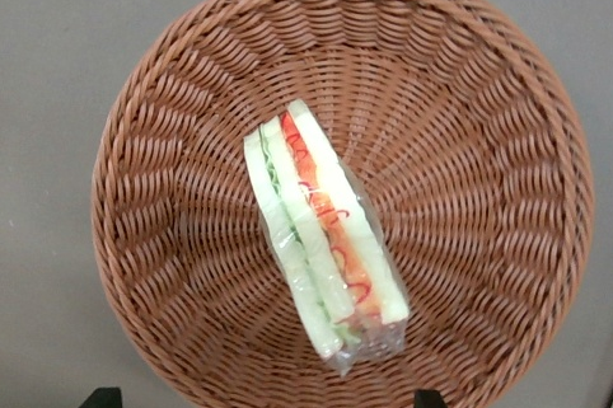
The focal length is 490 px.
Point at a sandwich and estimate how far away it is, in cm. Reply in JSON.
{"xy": [324, 239], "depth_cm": 24.3}
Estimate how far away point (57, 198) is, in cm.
34.5
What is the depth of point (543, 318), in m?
0.29
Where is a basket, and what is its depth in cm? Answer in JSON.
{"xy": [167, 170], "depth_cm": 32.0}
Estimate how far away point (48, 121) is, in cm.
33.4
